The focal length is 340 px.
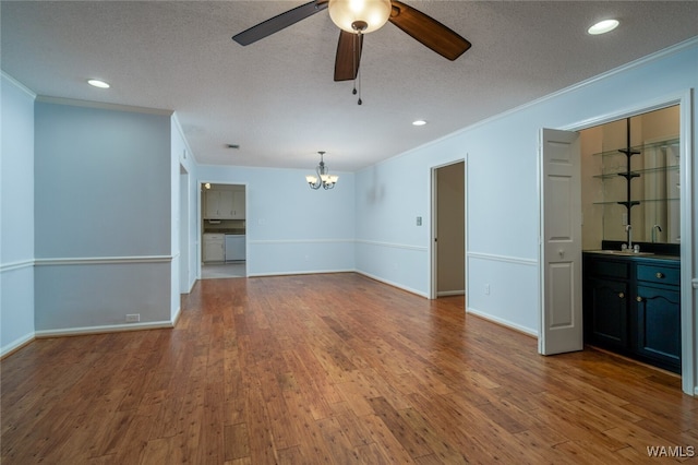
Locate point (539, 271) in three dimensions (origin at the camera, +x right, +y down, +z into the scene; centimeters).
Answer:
(177, 36, 320)

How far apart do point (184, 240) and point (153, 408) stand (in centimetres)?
415

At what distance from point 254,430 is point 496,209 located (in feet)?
11.5

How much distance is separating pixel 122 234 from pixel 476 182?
14.1ft

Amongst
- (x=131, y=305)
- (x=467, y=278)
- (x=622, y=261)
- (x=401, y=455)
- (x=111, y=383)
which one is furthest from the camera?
(x=467, y=278)

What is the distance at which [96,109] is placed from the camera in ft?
12.1

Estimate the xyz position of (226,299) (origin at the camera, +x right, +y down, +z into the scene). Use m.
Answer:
(-1.96, 1.07, 5.49)

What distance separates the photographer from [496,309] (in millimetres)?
4180

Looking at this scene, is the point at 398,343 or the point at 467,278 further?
the point at 467,278

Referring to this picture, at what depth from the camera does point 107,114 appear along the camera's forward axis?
3.72 m

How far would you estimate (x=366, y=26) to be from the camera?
1.60 metres

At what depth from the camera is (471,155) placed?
4.57 metres

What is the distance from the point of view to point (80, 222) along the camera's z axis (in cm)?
368

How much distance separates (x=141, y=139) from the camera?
3836 mm

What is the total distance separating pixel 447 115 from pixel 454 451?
340 centimetres

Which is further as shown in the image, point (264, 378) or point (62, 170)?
point (62, 170)

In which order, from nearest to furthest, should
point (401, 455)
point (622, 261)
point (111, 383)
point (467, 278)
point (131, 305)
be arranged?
point (401, 455) → point (111, 383) → point (622, 261) → point (131, 305) → point (467, 278)

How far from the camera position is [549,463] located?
1716mm

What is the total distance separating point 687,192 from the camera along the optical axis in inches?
95.5

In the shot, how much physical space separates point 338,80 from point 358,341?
246 centimetres

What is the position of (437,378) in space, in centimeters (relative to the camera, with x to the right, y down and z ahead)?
(69, 113, 268)

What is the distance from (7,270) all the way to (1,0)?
90.4 inches

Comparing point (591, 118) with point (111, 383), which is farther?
point (591, 118)
